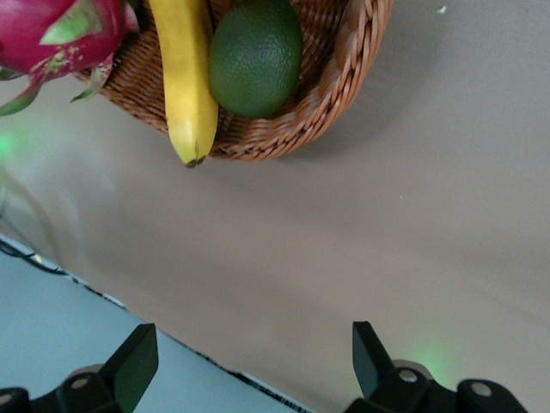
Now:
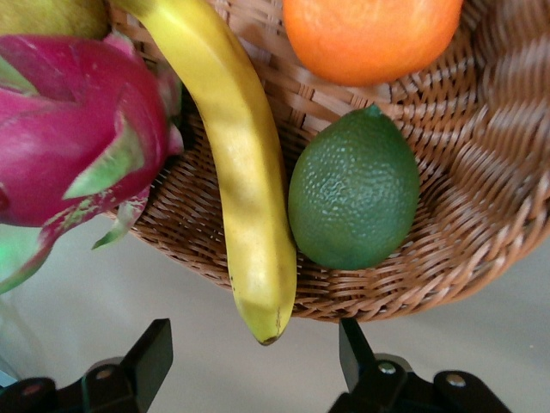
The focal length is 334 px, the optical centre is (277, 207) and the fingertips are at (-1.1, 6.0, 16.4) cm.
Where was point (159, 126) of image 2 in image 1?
[112, 0]
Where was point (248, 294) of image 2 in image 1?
[177, 129]
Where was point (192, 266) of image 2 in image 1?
[148, 122]
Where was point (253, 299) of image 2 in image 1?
[180, 133]
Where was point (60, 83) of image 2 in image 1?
out of view
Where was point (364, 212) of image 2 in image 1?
[253, 69]
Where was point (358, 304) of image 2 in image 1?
[259, 143]
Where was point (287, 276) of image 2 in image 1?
[205, 118]
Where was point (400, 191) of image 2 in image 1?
[281, 58]
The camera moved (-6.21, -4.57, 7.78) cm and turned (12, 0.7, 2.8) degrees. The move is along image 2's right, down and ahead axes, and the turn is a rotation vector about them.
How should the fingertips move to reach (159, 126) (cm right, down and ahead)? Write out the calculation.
Same point in image 1: (112, 0)
Lens distortion: small
Corrected for the turn = (112, 0) rotated by (-12, -0.7, -2.8) degrees = (115, 93)
Parallax in x = 115 - 159 = -44 px
Pixels from centre = 115 - 277 = -162 px
Depth = (focal length · move right - pixels from centre · move ahead) / parallax = (334 · (-6.21) - (-162) · 7.78) / (-44) = (-2074.14 - (-1260.36)) / (-44) = -813.78 / (-44) = 18.5 cm
Right of the camera = (x - centre x) · depth / focal length = (159 - 277) · 18.5 / 334 = -6.5 cm
Down from the camera = (y - centre y) · depth / focal length = (126 - 207) · 18.5 / 334 = -4.5 cm
From the fingertips = (right, down, depth) - fingertips = (-6.5, -4.5, 18.5) - (-1.1, 6.0, 16.4) = (-5.4, -10.5, 2.1) cm
Is that point where the fingertips would close? no
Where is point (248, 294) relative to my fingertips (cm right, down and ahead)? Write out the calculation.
Same point in image 1: (177, 129)
Lens distortion: small
Corrected for the turn = (177, 129) rotated by (-12, -0.7, -2.8) degrees = (173, 205)
Parallax in y = 205 - 294 = -89 px
Pixels from centre = 205 - 207 = -2 px
Depth = (focal length · move down - pixels from centre · move ahead) / parallax = (334 · (-4.57) - (-2) · 7.78) / (-89) = (-1526.38 - (-15.56)) / (-89) = -1510.82 / (-89) = 17.0 cm
Right of the camera = (x - centre x) · depth / focal length = (248 - 277) · 17.0 / 334 = -1.5 cm
Down from the camera = (y - centre y) · depth / focal length = (294 - 207) · 17.0 / 334 = 4.4 cm
From the fingertips = (right, down, depth) - fingertips = (-1.5, 4.4, 17.0) - (-1.1, 6.0, 16.4) = (-0.4, -1.6, 0.6) cm
Is that point where the fingertips would close? maybe
